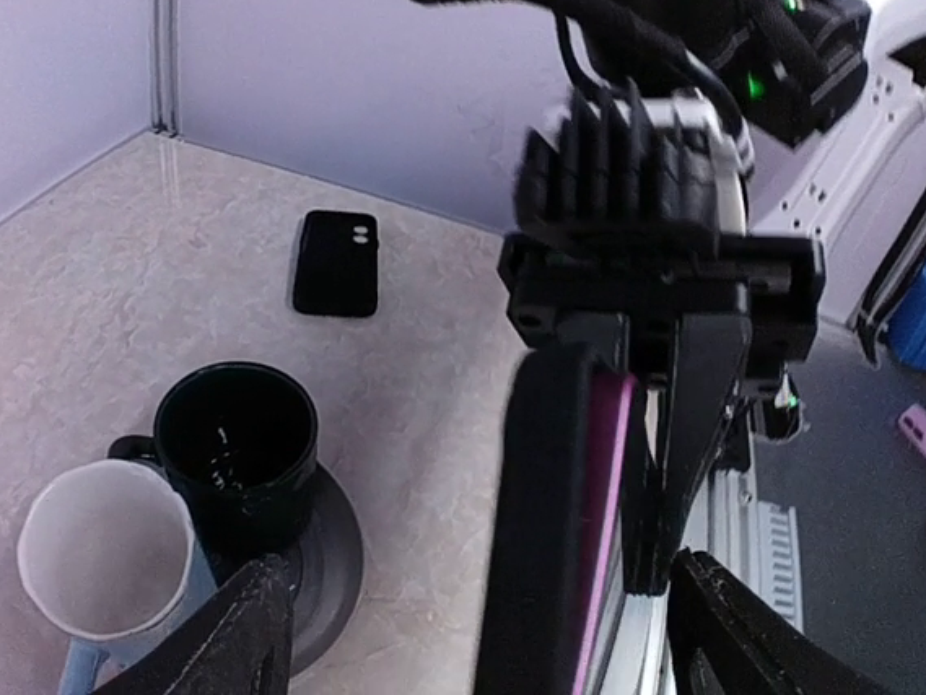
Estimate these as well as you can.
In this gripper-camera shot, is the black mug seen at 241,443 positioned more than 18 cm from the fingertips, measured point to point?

Yes.

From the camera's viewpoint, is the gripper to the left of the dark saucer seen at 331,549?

No.

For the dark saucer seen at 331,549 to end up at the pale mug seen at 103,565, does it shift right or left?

left

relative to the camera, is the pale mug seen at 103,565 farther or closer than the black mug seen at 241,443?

closer

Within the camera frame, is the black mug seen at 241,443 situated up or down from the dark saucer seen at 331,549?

up

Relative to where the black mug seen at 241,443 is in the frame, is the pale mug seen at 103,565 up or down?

down

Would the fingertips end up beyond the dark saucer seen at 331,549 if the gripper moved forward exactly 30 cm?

Yes.

